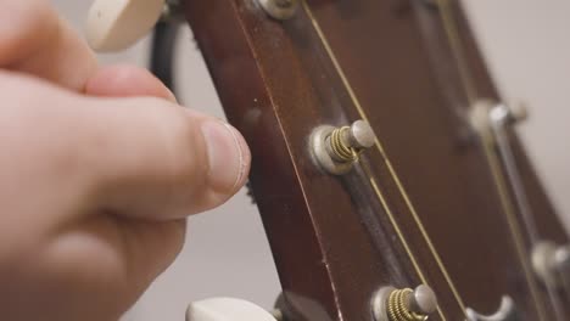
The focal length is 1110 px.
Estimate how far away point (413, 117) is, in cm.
30.2
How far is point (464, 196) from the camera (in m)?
0.304
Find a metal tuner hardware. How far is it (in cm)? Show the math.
Position in the image: (341, 146)
Endpoints: (314, 157), (373, 131)
Apparent span = √((373 − 314)² + (157 − 131)²) = 64 px
Real span ≈ 1.4 cm
Distance = focal length × real span ÷ apparent span = 1110 × 1.4 ÷ 64 = 24.3 cm
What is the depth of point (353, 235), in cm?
24.8
